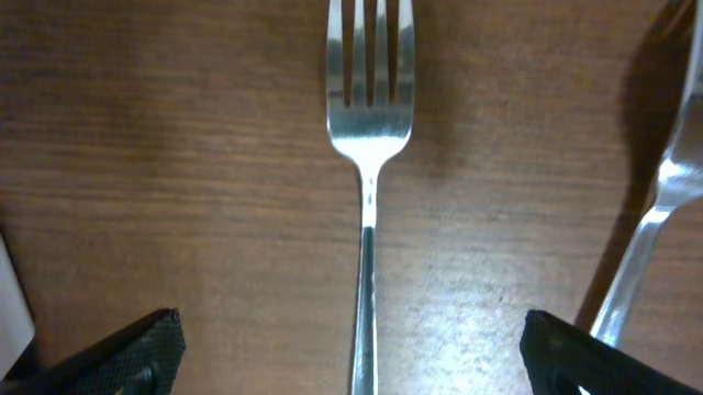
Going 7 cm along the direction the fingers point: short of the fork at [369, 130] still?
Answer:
No.
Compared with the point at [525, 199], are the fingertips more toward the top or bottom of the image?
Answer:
Bottom.
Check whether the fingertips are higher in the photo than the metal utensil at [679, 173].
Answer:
No.
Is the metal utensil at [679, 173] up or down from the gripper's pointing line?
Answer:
up
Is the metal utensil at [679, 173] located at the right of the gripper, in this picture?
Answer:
Yes.
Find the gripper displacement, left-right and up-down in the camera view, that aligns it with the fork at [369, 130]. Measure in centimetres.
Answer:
right 0.7 and up 4.4
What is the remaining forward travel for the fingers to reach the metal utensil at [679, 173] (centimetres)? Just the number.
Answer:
3.1
